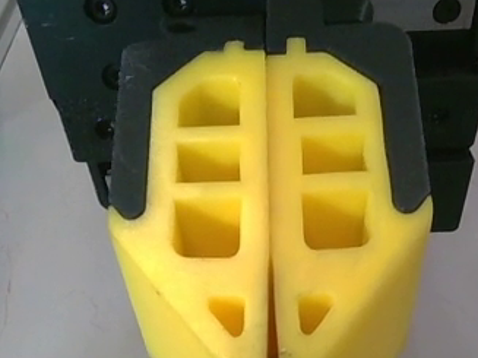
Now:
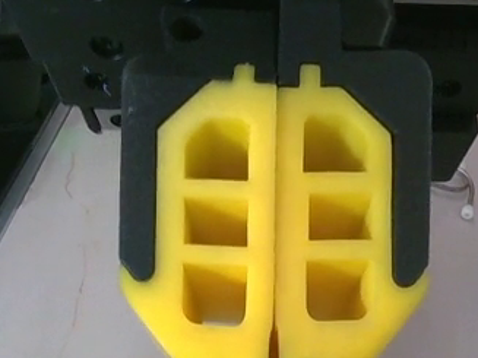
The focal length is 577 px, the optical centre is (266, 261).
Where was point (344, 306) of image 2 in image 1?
moved
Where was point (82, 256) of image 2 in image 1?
[7, 257]
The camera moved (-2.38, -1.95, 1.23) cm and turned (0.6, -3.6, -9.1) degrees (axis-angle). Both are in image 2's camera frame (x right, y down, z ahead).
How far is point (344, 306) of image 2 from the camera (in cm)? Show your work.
Match in image 1: it moved, so can't triangulate
Depth ≈ 10.4 cm
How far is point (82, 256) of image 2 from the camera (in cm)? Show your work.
Match in image 1: (7, 257)
Lens distortion: small
Corrected for the turn = (7, 257) rotated by (-0.6, 3.6, 9.1) degrees = (53, 226)
Parallax in y = 226 - 256 = -30 px
Pixels from centre = 226 - 261 = -35 px
Depth = (focal length · move down - pixels from centre · move ahead) / parallax = (577 · (-1.95) - (-35) · 1.23) / (-30) = (-1125.15 - (-43.05)) / (-30) = -1082.1 / (-30) = 36.1 cm
